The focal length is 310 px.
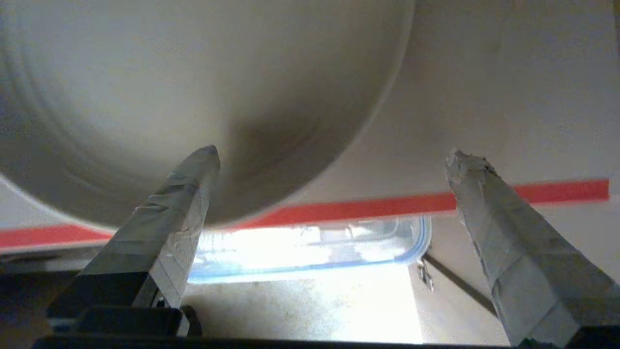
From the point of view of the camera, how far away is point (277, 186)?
0.436 ft

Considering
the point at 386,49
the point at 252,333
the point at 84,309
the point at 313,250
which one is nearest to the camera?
the point at 84,309

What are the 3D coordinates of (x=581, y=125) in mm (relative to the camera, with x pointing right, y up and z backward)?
(128, 24, -146)

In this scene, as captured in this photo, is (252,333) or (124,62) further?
(252,333)

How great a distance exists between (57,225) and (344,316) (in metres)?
0.576

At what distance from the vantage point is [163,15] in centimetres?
15.8

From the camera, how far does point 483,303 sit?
28.6 centimetres

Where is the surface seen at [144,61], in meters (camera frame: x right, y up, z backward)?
(-0.085, 0.059, -0.157)

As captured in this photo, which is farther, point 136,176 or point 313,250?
point 313,250

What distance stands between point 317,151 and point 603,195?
0.434ft

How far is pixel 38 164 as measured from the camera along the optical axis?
13.5 cm

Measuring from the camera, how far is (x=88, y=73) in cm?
15.6

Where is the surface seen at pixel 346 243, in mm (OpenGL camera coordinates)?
(38, -73, -344)

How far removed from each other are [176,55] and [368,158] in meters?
0.109

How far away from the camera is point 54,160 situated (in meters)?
0.139

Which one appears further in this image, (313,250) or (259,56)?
(313,250)

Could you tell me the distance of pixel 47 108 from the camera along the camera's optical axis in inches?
5.86

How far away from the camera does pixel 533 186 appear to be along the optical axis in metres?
0.147

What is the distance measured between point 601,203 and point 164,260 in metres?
0.196

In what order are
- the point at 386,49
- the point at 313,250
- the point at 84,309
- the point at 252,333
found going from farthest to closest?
the point at 252,333 > the point at 313,250 > the point at 386,49 > the point at 84,309

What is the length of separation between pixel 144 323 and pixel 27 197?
10.7cm

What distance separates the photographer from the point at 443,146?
15.0cm

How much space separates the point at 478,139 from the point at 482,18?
0.059 metres
